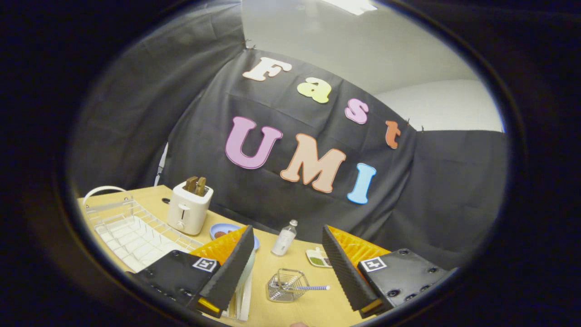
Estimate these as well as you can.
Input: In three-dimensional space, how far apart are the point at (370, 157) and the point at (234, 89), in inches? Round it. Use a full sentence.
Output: Measured in 3D, the distance from the point at (370, 157) to the point at (234, 89) is 42 inches.
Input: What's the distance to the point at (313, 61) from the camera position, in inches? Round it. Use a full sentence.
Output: Measured from the camera, the point at (313, 61) is 56 inches away.
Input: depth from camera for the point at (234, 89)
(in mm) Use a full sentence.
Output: The point at (234, 89) lies at roughly 793 millimeters from the camera.
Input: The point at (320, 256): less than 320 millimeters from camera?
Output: nope
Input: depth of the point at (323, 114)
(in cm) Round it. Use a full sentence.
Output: The point at (323, 114) sits 90 centimeters from the camera.
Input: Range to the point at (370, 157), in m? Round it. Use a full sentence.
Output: The point at (370, 157) is at a depth of 0.95 meters.
